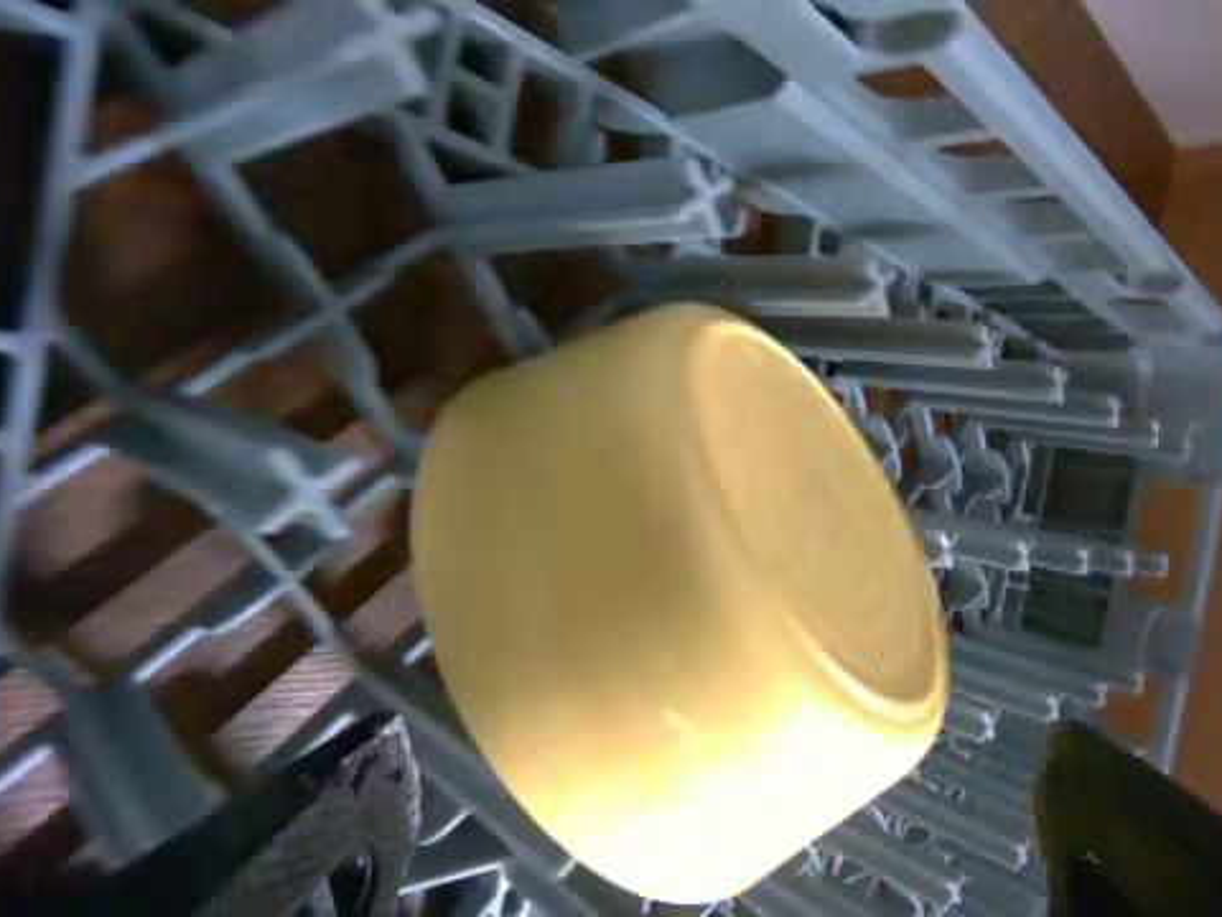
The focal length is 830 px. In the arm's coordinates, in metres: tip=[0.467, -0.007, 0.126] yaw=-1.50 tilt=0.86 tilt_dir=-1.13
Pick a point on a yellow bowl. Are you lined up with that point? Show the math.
Yellow bowl: pixel (683, 599)
Spot straight below the gripper: (479, 647)
Error right in the picture ≈ 0.022 m
Error up in the picture ≈ 0.008 m
Picture right, in the arm's axes = (cos(yaw), sin(yaw)) = (cos(-1.50), sin(-1.50)) = (0.071, -0.997)
Picture up, in the arm's axes = (-sin(yaw), cos(yaw)) = (0.997, 0.071)
Move = error right * picture right + error up * picture up = 0.022 * (0.071, -0.997) + 0.008 * (0.997, 0.071) = (0.010, -0.021) m
Target = tip + move = (0.467, -0.007) + (0.010, -0.021) = (0.477, -0.028) m
Distance to move = sqrt(0.010^2 + (-0.021)^2) = 0.023 m
Lined up (within 0.02 m)? 0.023 >= 0.02, so no
